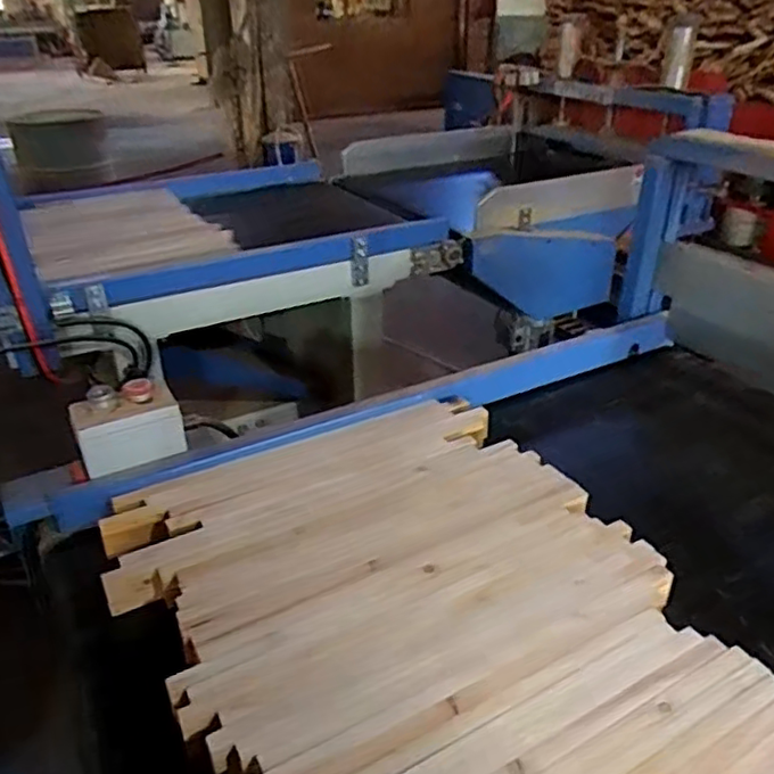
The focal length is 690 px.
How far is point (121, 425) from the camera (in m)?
0.86
